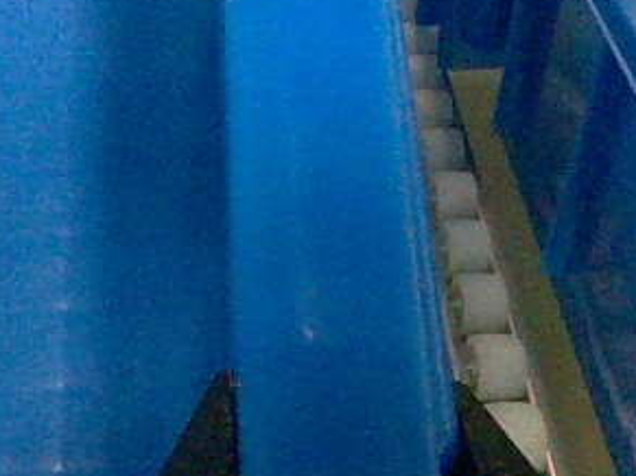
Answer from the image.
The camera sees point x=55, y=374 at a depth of 22.6 cm.
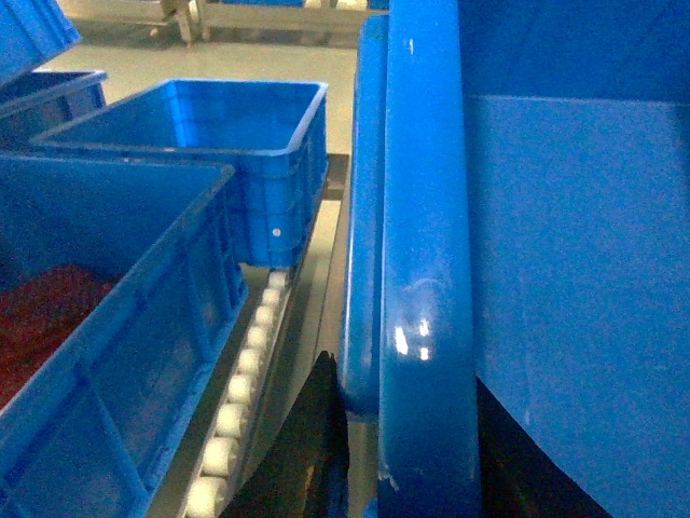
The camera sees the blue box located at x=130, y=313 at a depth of 29.8 cm.
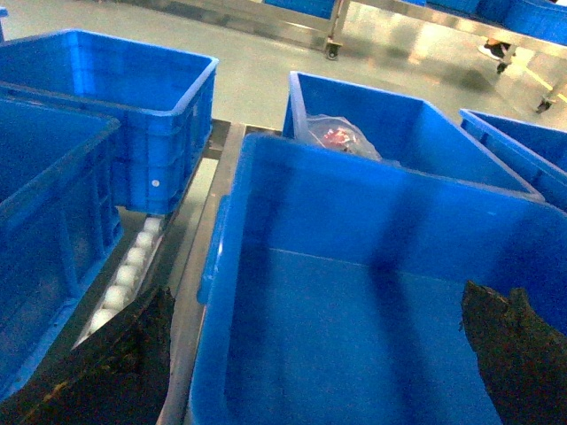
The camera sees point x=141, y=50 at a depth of 80.9 cm.
